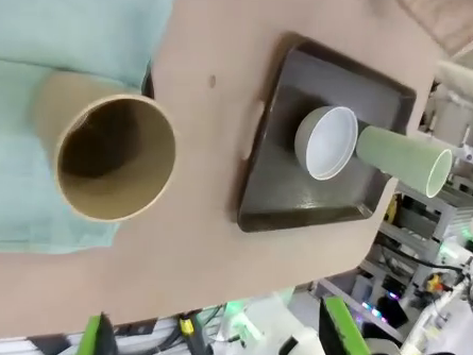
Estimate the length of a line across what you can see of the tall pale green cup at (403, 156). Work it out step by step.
True span ≈ 6.9 cm
Opposite edges: (393, 176), (412, 140)
Span in the image = √((412 − 393)² + (176 − 140)²) = 41 px
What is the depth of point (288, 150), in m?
0.580
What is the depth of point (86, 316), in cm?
46.8
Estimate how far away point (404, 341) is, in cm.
214.3
